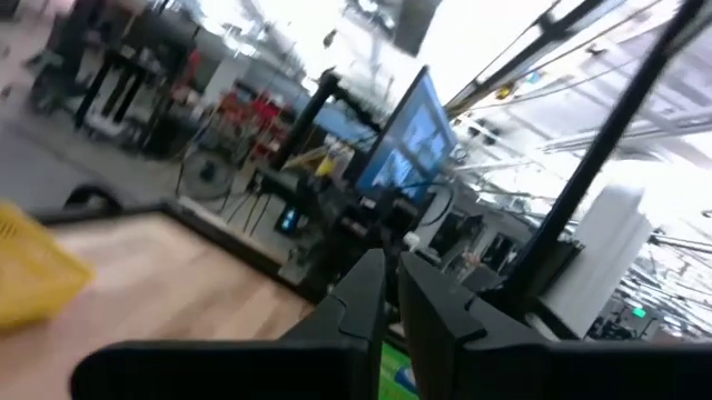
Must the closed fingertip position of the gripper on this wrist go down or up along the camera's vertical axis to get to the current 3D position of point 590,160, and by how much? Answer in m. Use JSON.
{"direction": "up", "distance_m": 0.116}

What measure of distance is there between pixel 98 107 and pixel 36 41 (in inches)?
34.02

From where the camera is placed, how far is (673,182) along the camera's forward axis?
145.35 inches

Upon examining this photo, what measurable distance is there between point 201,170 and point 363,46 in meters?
2.464

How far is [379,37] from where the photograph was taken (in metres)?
4.414

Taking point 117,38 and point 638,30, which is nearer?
point 638,30

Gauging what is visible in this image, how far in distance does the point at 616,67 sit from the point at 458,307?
13.578ft

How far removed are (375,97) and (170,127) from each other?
243.9 centimetres

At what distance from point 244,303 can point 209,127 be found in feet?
11.917

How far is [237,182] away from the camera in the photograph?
142.58 inches

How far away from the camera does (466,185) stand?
4.847m

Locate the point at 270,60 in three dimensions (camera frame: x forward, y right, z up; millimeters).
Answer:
(4260, -1047, 1702)

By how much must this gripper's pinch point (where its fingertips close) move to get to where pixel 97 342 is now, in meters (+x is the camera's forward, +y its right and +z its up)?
(0.280, -0.296, -0.133)

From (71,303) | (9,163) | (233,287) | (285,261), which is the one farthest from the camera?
(9,163)

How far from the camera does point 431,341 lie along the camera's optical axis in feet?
0.244

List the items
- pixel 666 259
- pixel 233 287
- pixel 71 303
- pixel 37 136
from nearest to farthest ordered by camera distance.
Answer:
pixel 71 303 → pixel 233 287 → pixel 37 136 → pixel 666 259

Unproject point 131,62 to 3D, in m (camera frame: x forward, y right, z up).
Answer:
(3.523, -2.246, 1.395)

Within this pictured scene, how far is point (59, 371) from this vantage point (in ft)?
1.105

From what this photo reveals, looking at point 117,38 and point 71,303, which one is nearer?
point 71,303

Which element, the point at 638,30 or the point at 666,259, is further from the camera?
the point at 666,259

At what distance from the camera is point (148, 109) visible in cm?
367.5

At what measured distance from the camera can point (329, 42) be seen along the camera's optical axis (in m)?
4.495

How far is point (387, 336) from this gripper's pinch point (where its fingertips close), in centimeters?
82.6

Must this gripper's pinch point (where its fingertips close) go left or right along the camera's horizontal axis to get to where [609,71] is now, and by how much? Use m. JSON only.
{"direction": "right", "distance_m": 2.318}

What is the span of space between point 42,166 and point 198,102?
1.694m

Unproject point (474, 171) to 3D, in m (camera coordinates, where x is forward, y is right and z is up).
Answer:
(4.819, 1.544, 0.431)

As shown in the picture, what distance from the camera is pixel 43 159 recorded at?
2.522 m
